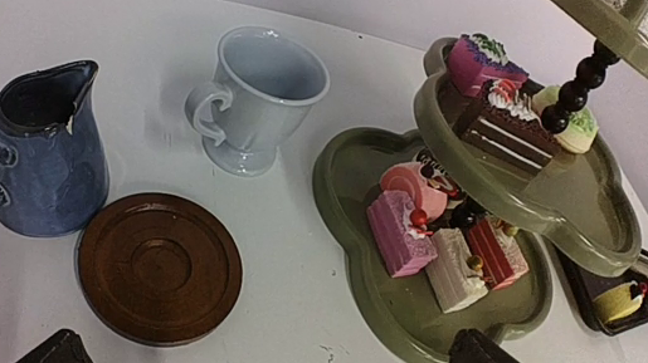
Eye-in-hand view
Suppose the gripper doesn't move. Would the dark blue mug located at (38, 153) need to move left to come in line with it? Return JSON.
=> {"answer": false}
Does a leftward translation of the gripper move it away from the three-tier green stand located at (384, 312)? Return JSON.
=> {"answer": true}
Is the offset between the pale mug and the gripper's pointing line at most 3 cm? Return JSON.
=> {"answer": true}
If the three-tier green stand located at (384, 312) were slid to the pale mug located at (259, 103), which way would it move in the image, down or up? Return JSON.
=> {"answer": "up"}
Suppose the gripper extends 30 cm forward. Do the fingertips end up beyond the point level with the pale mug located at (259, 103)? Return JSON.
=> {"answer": true}
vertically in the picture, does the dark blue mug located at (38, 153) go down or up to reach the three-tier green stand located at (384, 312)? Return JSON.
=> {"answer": "down"}
